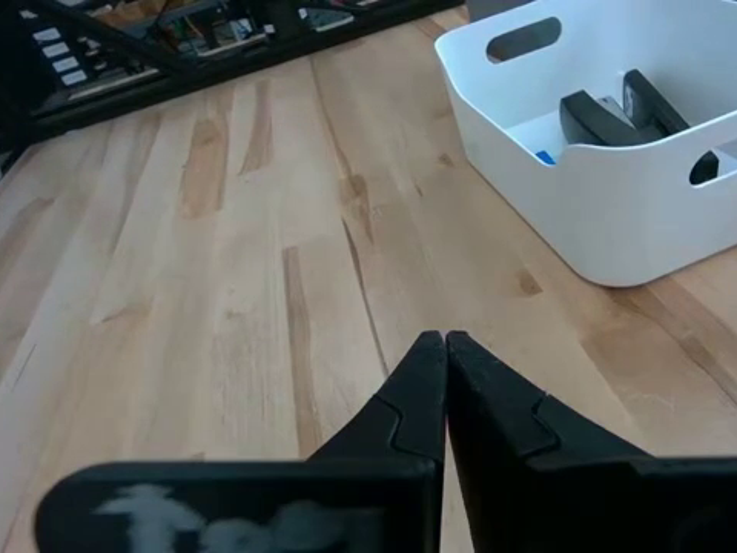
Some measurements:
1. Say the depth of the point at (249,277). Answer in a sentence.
Along the camera's viewing axis, the point at (249,277) is 32.2 centimeters out.
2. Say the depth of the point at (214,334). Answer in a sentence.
Along the camera's viewing axis, the point at (214,334) is 29.2 centimeters out.
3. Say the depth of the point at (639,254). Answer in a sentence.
Along the camera's viewing axis, the point at (639,254) is 21.3 centimeters out.
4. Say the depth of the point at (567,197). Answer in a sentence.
Along the camera's viewing axis, the point at (567,197) is 21.6 centimeters out.
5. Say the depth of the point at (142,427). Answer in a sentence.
Along the camera's viewing axis, the point at (142,427) is 25.5 centimeters out.
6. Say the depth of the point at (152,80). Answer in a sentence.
Along the camera's viewing axis, the point at (152,80) is 66.1 centimeters out.
